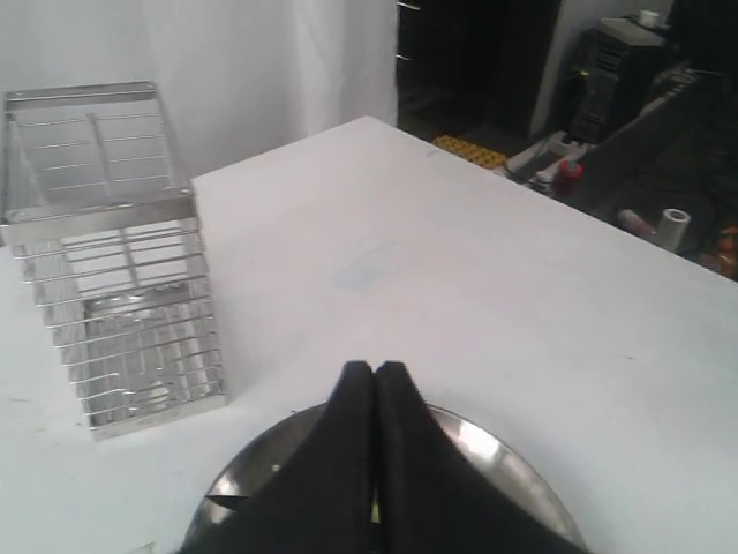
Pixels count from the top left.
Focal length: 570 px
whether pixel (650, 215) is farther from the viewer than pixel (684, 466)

Yes

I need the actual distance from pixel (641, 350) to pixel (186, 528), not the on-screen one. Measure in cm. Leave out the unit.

43.3

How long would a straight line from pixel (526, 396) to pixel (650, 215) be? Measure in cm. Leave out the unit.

207.0

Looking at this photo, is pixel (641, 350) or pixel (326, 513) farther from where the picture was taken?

pixel (641, 350)

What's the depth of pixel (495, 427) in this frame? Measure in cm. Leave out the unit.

46.7

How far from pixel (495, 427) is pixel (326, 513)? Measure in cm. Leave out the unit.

43.0

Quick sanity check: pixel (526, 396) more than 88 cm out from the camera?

No

